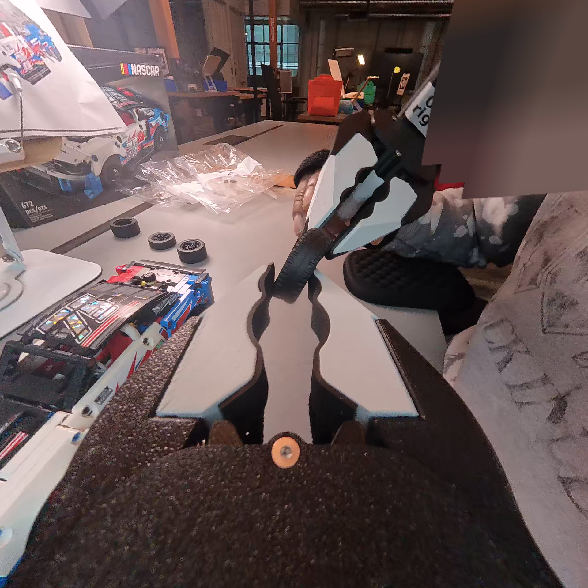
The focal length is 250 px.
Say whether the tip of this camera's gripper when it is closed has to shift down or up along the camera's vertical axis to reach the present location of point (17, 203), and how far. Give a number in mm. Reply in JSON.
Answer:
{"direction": "up", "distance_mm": 144}

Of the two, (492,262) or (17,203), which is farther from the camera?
(17,203)

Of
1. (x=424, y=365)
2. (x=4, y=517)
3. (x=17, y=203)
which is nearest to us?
(x=424, y=365)

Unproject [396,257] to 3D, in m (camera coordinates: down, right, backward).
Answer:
(-0.059, 0.164, -0.397)

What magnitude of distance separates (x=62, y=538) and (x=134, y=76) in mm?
753

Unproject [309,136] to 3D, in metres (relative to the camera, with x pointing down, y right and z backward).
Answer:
(-0.780, 0.078, -1.219)

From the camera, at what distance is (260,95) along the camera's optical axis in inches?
153.62

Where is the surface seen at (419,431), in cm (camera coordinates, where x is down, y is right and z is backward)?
(3.3, 3.0, -6.0)

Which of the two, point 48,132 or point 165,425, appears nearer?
point 165,425

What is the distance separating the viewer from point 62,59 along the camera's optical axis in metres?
0.351

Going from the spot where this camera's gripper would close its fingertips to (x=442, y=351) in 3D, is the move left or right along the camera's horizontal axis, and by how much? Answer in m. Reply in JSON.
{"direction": "right", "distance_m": 0.171}

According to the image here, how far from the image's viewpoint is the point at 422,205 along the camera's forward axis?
0.185 meters

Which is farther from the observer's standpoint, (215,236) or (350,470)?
(215,236)

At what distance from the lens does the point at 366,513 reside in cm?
4.4

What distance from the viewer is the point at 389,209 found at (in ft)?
0.542

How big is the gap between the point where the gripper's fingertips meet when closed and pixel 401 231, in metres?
0.234

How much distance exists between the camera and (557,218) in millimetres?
216

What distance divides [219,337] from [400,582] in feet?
0.230

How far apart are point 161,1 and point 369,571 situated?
4.774 meters

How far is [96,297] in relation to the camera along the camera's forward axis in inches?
9.01

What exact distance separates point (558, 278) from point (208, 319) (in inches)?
10.03

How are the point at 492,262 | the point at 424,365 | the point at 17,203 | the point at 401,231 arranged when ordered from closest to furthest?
the point at 424,365 < the point at 401,231 < the point at 492,262 < the point at 17,203

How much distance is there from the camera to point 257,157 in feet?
2.776

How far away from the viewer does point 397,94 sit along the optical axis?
4.270 m

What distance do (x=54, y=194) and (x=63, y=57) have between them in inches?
9.01

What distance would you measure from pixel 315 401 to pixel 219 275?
32.4 cm

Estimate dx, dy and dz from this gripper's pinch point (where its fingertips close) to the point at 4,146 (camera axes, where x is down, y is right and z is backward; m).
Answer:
(-0.137, -0.297, -0.100)
